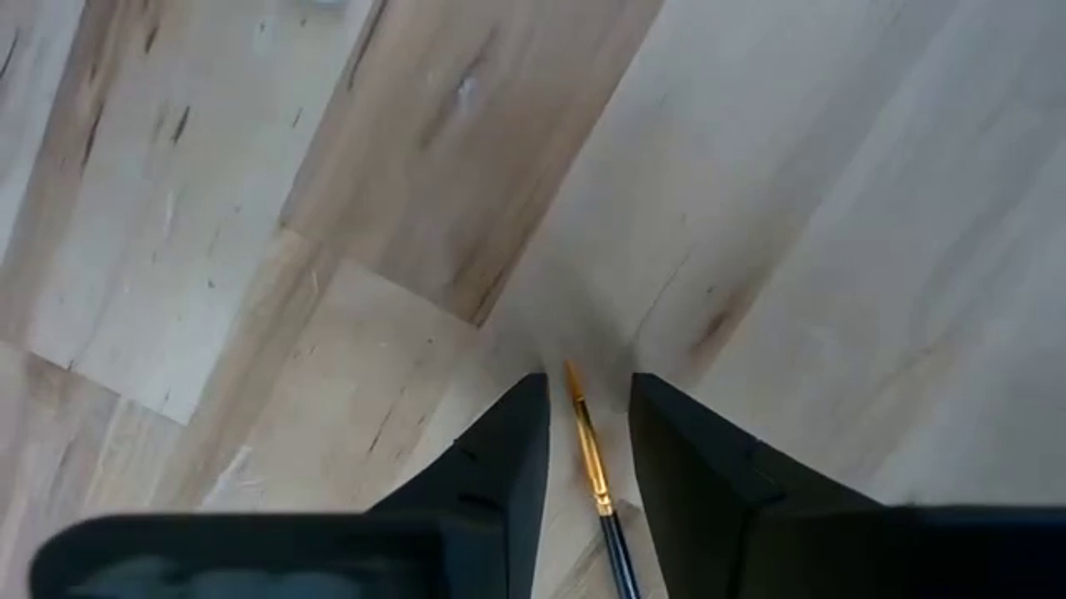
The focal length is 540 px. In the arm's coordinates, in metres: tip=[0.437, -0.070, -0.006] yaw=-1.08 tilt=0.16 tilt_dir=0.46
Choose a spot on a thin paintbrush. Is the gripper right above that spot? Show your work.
Thin paintbrush: at (595, 480)
Where the gripper would land: (595, 389)
Offset right in the picture: about 0.000 m
Offset up in the picture: about -0.021 m
Picture right, in the arm's axes = (cos(yaw), sin(yaw)) = (cos(-1.08), sin(-1.08)) = (0.471, -0.882)
Picture up, in the arm's axes = (-sin(yaw), cos(yaw)) = (0.882, 0.471)
Move = offset right * picture right + offset up * picture up = 0.000 * (0.471, -0.882) + (-0.021) * (0.882, 0.471) = (-0.019, -0.010) m
Target = tip + move = (0.437, -0.070) + (-0.019, -0.010) = (0.418, -0.080) m
Distance to move = sqrt((-0.019)^2 + (-0.010)^2) = 0.021 m
Lined up (within 0.02 m)? 0.021 >= 0.02, so no
